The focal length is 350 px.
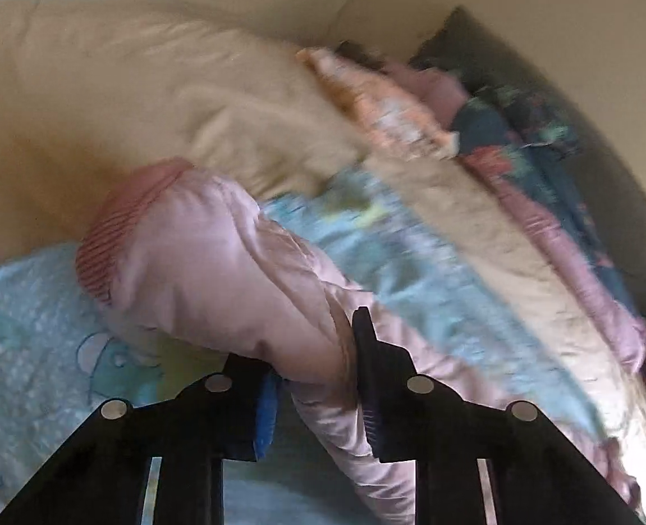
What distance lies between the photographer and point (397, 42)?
1895mm

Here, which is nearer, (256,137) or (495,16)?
(256,137)

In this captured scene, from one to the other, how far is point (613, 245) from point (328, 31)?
2353 mm

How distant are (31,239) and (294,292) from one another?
196 mm

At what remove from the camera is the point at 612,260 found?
4.645 ft

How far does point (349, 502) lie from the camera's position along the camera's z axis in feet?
0.586

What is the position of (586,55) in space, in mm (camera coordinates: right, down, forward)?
(1572, -1172, 1306)

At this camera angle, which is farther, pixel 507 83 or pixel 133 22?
pixel 507 83

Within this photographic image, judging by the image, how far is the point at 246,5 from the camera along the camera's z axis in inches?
59.60

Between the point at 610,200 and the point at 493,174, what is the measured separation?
3.492 ft

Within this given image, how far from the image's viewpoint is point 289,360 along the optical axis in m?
0.093

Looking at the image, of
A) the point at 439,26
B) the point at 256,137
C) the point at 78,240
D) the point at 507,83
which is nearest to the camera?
the point at 78,240

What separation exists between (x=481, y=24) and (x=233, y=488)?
2.216 metres

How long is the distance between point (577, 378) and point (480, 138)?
0.832 metres

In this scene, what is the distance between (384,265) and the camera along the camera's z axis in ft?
1.203

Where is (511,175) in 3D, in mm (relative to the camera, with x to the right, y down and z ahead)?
(624, -277, 999)

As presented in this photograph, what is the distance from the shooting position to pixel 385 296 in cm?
34.5

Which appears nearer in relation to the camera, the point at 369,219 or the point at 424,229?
the point at 369,219

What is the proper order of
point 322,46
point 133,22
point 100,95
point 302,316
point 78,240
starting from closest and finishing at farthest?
point 302,316, point 78,240, point 100,95, point 133,22, point 322,46

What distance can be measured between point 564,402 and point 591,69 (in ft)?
6.567

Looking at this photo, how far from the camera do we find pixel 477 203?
869mm

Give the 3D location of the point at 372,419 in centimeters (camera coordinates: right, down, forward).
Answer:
(1.2, 3.8, 7.7)

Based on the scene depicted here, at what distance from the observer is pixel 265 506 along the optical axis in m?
0.155
